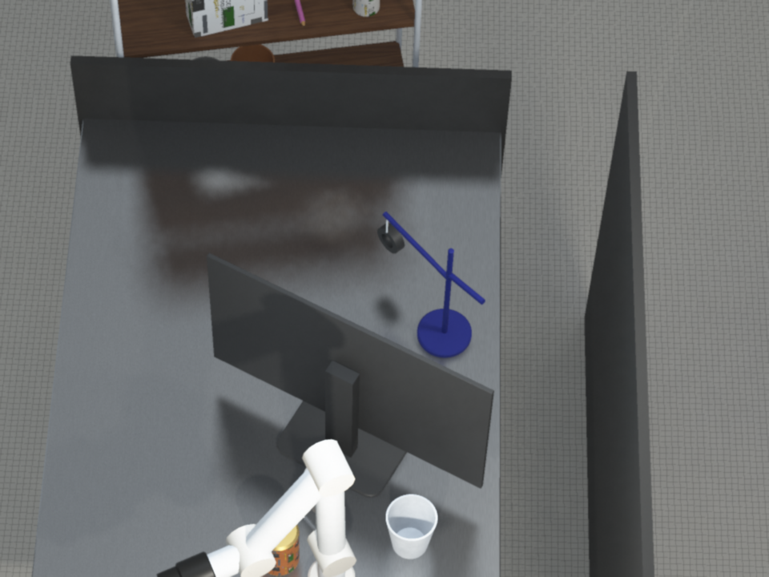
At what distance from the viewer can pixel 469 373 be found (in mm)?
4662

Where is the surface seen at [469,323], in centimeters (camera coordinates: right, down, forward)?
(16.1, 6.6, 470.5)

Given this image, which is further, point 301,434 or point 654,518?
point 654,518

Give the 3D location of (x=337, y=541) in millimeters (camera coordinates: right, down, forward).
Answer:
(-80, 432, 4230)

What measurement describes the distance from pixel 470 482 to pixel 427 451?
0.097 meters

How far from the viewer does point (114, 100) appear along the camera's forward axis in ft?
16.082

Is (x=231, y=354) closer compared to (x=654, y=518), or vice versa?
(x=231, y=354)

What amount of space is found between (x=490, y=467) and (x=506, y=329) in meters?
1.043

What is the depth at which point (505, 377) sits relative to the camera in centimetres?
550.4

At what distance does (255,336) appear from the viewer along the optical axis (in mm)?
4428

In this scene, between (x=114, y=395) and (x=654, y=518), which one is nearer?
(x=114, y=395)

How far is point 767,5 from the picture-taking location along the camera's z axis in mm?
6080

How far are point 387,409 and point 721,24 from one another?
2.037 m

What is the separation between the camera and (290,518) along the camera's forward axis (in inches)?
160.91

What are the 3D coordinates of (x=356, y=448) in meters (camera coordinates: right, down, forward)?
(-0.052, 0.294, 4.553)

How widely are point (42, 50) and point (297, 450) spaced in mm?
1781

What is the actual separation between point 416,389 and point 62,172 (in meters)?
1.757

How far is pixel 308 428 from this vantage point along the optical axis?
4581 millimetres

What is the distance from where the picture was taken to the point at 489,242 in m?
4.819

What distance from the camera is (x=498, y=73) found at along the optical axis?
4.813 meters

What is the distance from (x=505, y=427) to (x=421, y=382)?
1.216m
